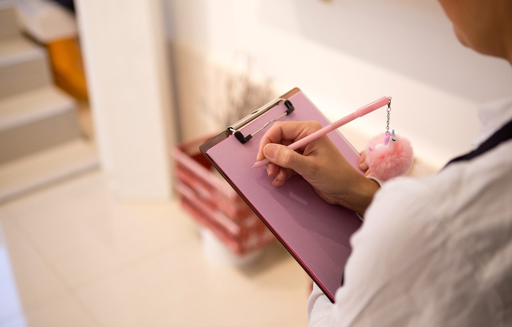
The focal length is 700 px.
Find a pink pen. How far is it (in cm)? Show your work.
Location: (334, 126)
Endpoints: (251, 167), (390, 98)
Apparent size = √((390 - 251)² + (167 - 98)²) = 155 px
Physical size ≈ 18.1 cm
Distance from the camera = focal length × physical size / apparent size = 700 × 18.1 / 155 = 81.7 cm
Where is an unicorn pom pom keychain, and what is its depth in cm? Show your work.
Location: (389, 153)
Endpoints: (387, 179), (391, 98)
Apparent size = √((391 - 387)² + (179 - 98)²) = 81 px
Physical size ≈ 10.0 cm
Distance from the camera = focal length × physical size / apparent size = 700 × 10.0 / 81 = 86.4 cm
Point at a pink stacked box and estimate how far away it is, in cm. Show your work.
Location: (217, 202)
Endpoints: (173, 149), (255, 248)
Apparent size = √((255 - 173)² + (248 - 149)²) = 129 px
Physical size ≈ 28.6 cm
Distance from the camera = focal length × physical size / apparent size = 700 × 28.6 / 129 = 155.2 cm
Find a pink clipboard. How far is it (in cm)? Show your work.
Location: (290, 199)
Endpoints: (245, 118), (342, 282)
Apparent size = √((342 - 245)² + (282 - 118)²) = 191 px
Physical size ≈ 23.2 cm
Distance from the camera = focal length × physical size / apparent size = 700 × 23.2 / 191 = 85.0 cm
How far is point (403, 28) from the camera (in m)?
1.194
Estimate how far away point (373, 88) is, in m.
1.289
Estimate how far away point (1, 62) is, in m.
1.970
